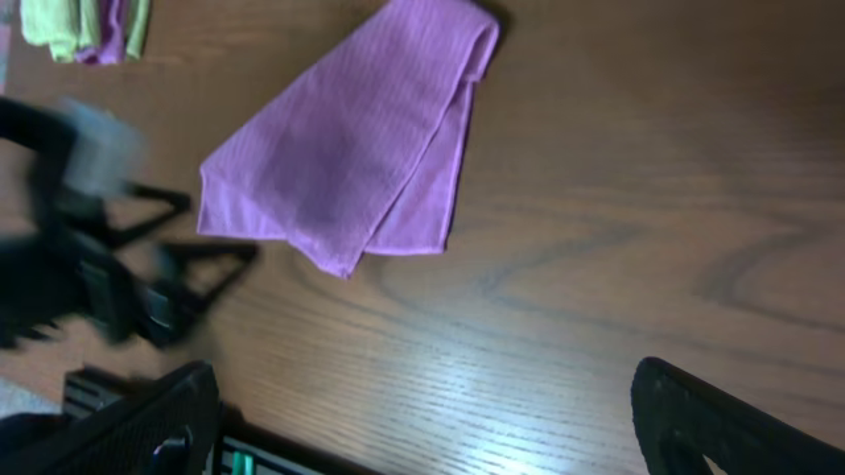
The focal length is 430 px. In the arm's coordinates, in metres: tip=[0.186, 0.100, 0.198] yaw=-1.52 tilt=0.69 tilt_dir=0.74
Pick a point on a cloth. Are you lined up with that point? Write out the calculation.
Cloth: at (330, 178)
Where the gripper would land, going straight down: (570, 314)
Gap right in the picture ≈ -0.197 m
Gap up in the picture ≈ 0.108 m
Picture right, in the arm's axes = (cos(yaw), sin(yaw)) = (cos(-1.52), sin(-1.52)) = (0.051, -0.999)
Picture up, in the arm's axes = (-sin(yaw), cos(yaw)) = (0.999, 0.051)
Move = gap right × picture right + gap up × picture up = -0.197 × (0.051, -0.999) + 0.108 × (0.999, 0.051) = (0.098, 0.202) m
Goal = tip + move = (0.186, 0.100) + (0.098, 0.202) = (0.284, 0.302) m
Distance to move = √(0.098² + 0.202²) = 0.225 m
Lined up (within 0.02 m)? 0.225 ≥ 0.02, so no
